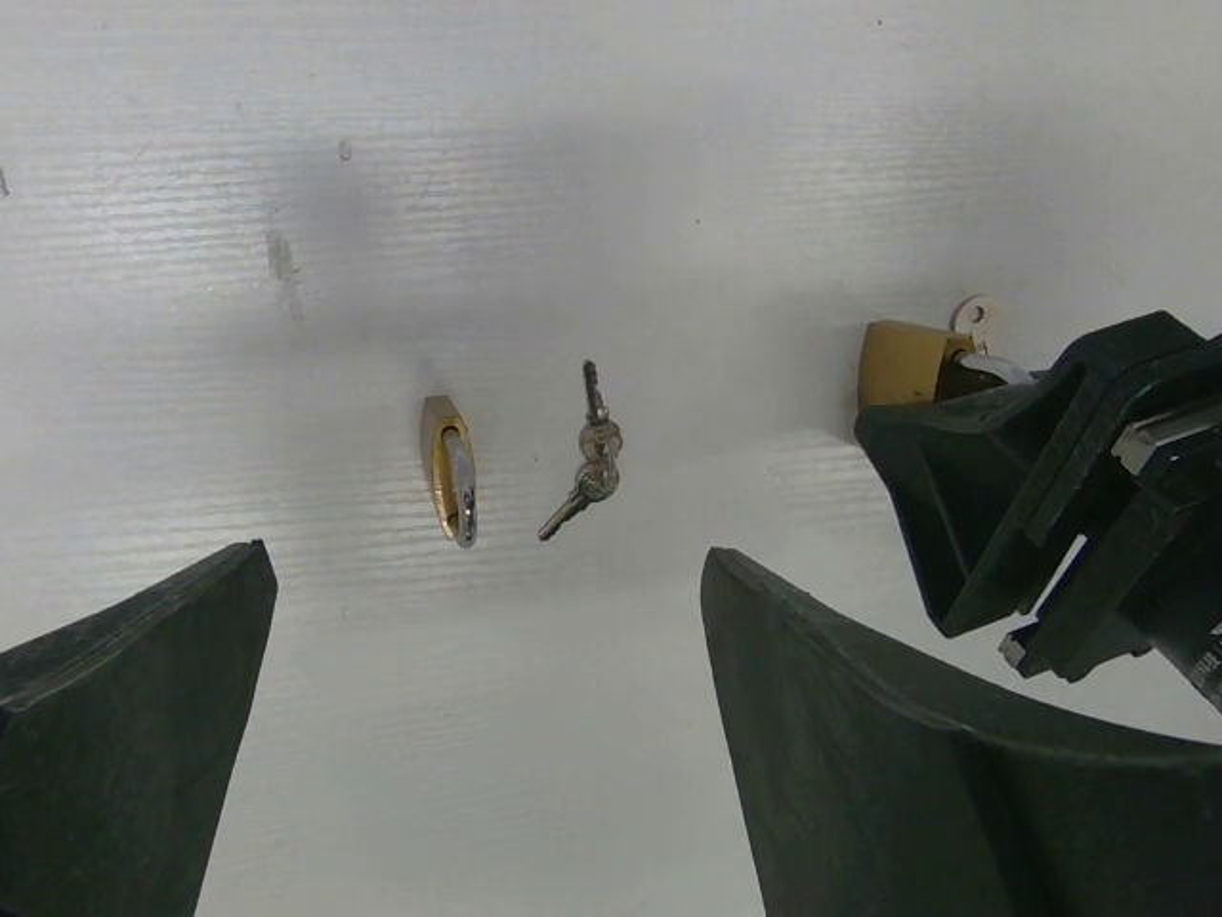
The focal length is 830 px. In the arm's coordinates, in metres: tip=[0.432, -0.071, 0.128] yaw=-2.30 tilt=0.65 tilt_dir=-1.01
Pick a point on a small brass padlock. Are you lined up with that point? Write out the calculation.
Small brass padlock: at (445, 434)
Where the gripper would land, going straight down: (435, 442)
Offset right in the picture ≈ 0.002 m
Offset up in the picture ≈ 0.002 m
Picture right, in the arm's axes = (cos(yaw), sin(yaw)) = (cos(-2.30), sin(-2.30)) = (-0.666, -0.746)
Picture up, in the arm's axes = (-sin(yaw), cos(yaw)) = (0.746, -0.666)
Move = offset right × picture right + offset up × picture up = 0.002 × (-0.666, -0.746) + 0.002 × (0.746, -0.666) = (0.000, -0.003) m
Target = tip + move = (0.432, -0.071) + (0.000, -0.003) = (0.432, -0.074) m
Length of the move = √(0.000² + (-0.003)²) = 0.003 m
Lined up (within 0.02 m)? 0.003 < 0.02, so yes
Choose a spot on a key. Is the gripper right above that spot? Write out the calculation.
Key: at (596, 476)
Where the gripper would land, going straight down: (435, 442)
Offset right in the picture ≈ 0.056 m
Offset up in the picture ≈ -0.021 m
Picture right, in the arm's axes = (cos(yaw), sin(yaw)) = (cos(-2.30), sin(-2.30)) = (-0.666, -0.746)
Picture up, in the arm's axes = (-sin(yaw), cos(yaw)) = (0.746, -0.666)
Move = offset right × picture right + offset up × picture up = 0.056 × (-0.666, -0.746) + (-0.021) × (0.746, -0.666) = (-0.053, -0.028) m
Target = tip + move = (0.432, -0.071) + (-0.053, -0.028) = (0.379, -0.099) m
Length of the move = √((-0.053)² + (-0.028)²) = 0.060 m
Lined up (within 0.02 m)? 0.060 ≥ 0.02, so no
